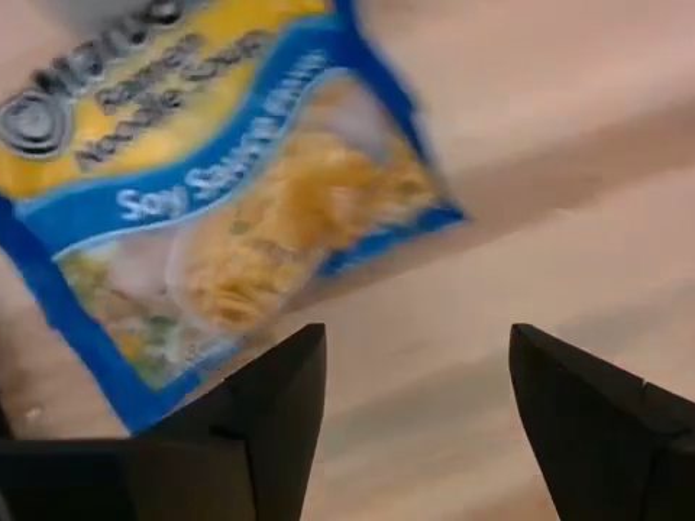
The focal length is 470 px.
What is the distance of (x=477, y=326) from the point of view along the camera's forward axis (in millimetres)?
186

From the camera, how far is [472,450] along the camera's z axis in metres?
0.18

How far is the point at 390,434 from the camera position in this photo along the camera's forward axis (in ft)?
0.60

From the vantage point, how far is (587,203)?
18.8cm

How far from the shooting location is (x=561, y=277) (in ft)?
0.61

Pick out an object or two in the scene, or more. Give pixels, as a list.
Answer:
- blue-and-yellow noodle packet (212, 188)

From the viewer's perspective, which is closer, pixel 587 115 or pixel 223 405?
pixel 223 405

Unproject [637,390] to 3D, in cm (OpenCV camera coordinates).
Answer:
(4.5, 2.0, 6.9)

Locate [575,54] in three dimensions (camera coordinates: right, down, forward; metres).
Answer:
(0.095, -0.086, 0.190)

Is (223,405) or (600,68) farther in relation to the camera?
(600,68)

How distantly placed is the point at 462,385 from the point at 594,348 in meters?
0.06

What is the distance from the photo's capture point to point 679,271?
0.19 m

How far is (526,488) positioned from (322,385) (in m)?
0.13

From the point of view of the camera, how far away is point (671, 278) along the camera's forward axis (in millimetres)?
189

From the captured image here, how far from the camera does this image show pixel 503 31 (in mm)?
190

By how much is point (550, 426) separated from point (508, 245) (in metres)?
0.11

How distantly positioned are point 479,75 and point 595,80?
50 mm
